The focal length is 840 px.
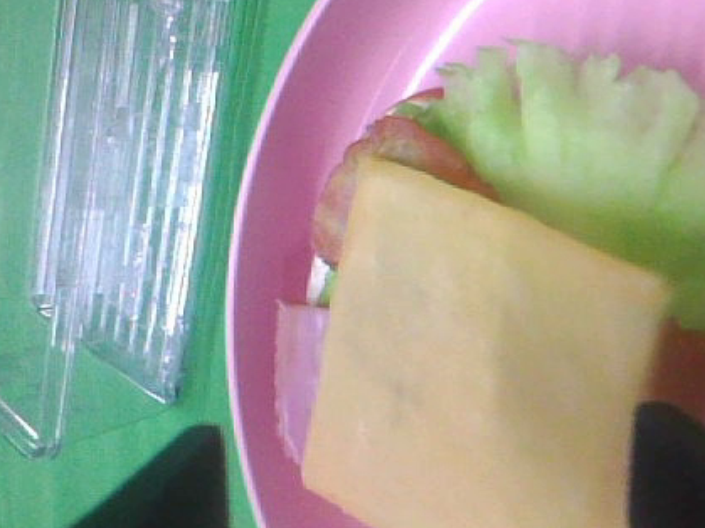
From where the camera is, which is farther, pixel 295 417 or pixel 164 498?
pixel 295 417

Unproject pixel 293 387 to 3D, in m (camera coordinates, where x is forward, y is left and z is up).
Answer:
(0.207, 0.014, -0.030)

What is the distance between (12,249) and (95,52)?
0.11m

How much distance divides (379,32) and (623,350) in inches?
3.86

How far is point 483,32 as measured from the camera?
19.3 cm

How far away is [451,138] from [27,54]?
0.857 ft

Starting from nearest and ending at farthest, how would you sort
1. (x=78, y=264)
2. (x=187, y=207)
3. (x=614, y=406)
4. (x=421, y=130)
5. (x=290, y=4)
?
(x=614, y=406) < (x=421, y=130) < (x=290, y=4) < (x=187, y=207) < (x=78, y=264)

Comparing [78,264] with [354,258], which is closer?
[354,258]

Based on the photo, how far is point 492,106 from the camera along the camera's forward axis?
0.17m

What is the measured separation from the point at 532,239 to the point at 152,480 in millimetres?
87

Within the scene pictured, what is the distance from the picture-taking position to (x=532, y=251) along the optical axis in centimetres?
16.0

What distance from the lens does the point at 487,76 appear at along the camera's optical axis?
169 millimetres

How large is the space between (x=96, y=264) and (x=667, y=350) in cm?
24.9

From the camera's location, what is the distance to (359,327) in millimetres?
188

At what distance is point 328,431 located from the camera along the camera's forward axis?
7.64 inches

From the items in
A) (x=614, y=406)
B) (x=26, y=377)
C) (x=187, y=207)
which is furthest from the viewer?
(x=26, y=377)

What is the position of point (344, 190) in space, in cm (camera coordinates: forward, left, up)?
(19.1, 0.2, 1.7)

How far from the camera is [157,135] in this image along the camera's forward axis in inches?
11.96

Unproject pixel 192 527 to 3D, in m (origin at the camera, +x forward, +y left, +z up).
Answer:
(0.115, 0.021, -0.035)

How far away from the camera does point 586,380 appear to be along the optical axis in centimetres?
15.1

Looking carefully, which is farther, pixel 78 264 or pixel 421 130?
pixel 78 264

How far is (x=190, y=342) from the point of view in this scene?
0.966ft
